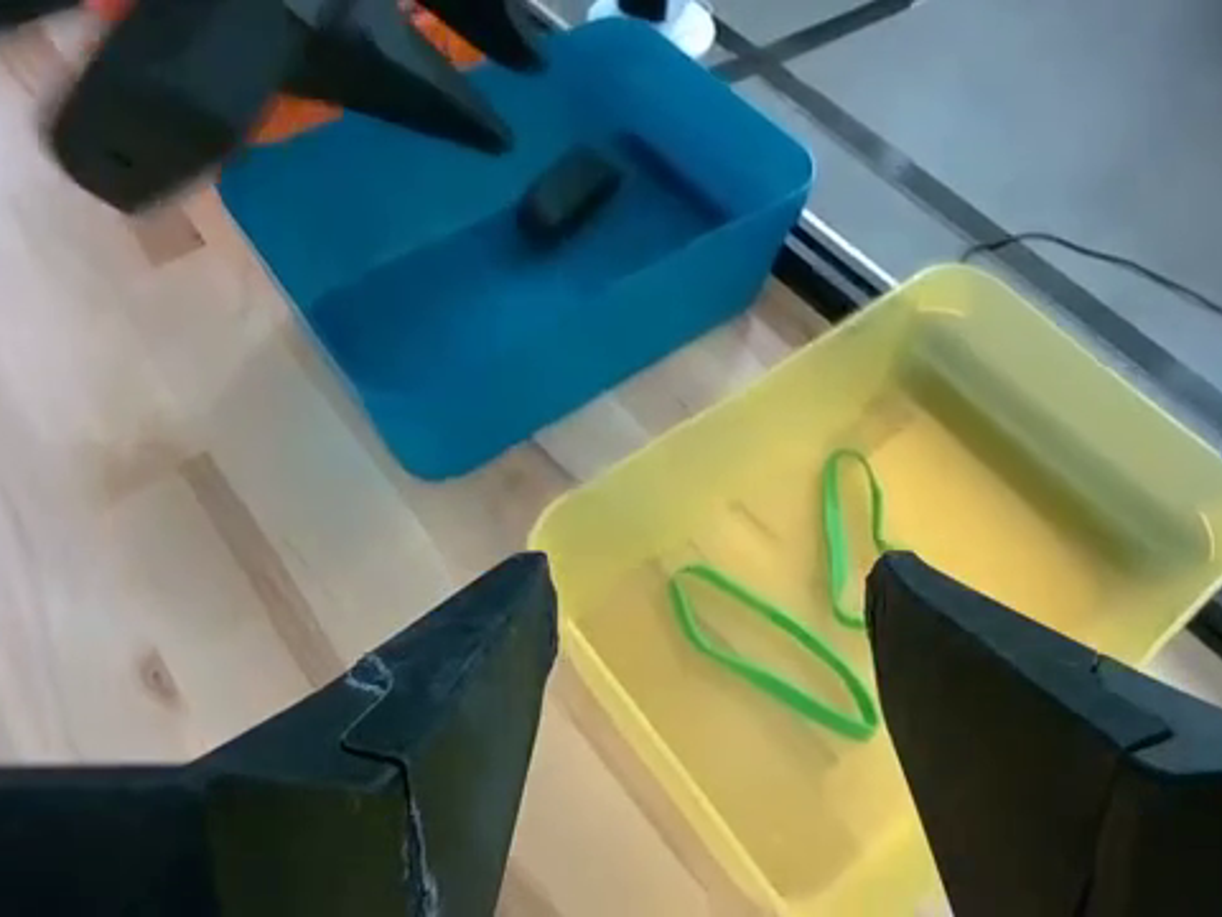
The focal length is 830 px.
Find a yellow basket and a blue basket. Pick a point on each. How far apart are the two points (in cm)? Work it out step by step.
Yellow basket: at (1075, 508), depth ≈ 29.0 cm
Blue basket: at (477, 329), depth ≈ 33.4 cm
Offset across the image ≈ 23.0 cm
Depth offset = 33.4 − 29.0 = 4.4 cm
Straight-line distance = √(offset across the image² + depth offset²) = √(23.0² + 4.4²) = 23.4 cm
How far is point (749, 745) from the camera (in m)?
0.254
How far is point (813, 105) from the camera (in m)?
1.784
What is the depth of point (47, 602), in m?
0.264
